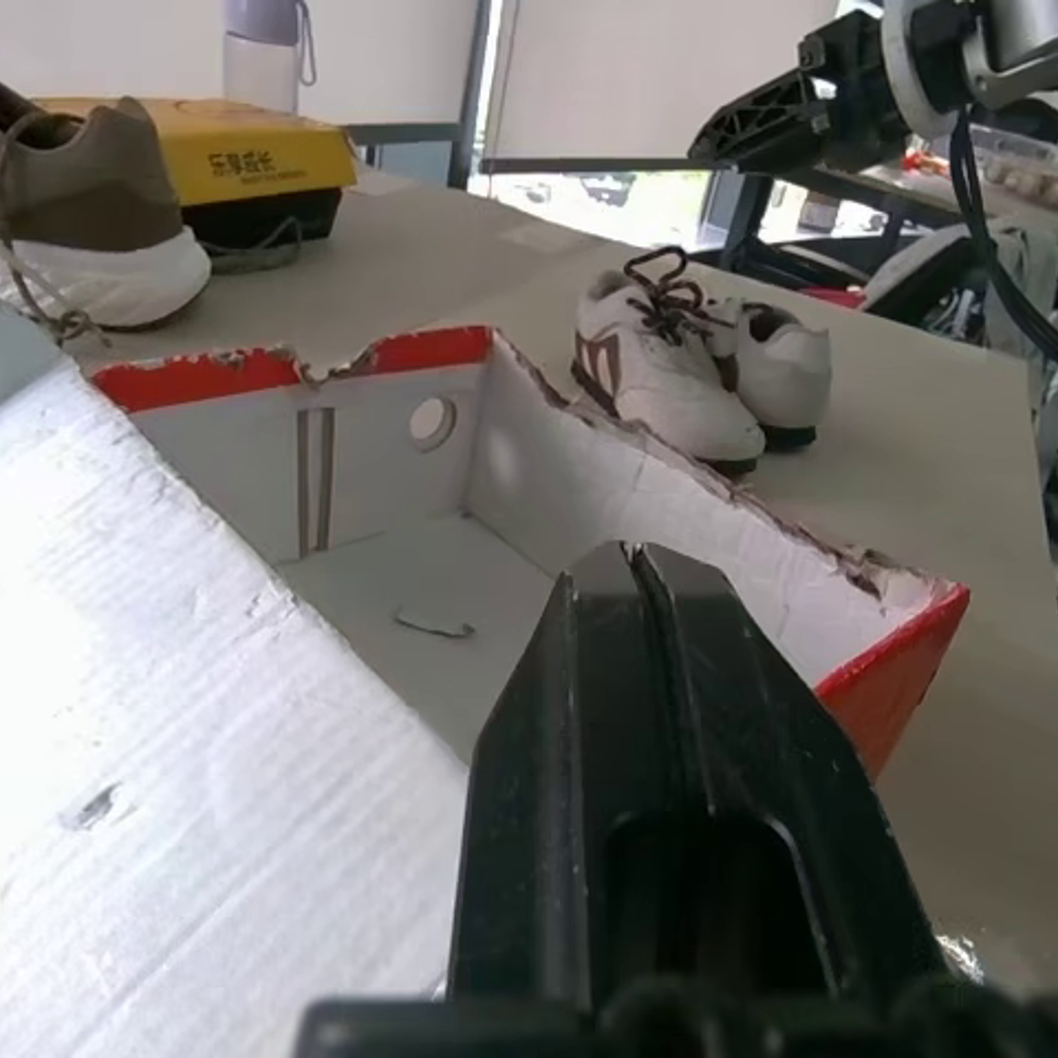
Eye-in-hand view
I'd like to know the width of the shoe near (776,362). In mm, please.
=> Around 52 mm across.
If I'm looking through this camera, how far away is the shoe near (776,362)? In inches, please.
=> 17.2 in or so.
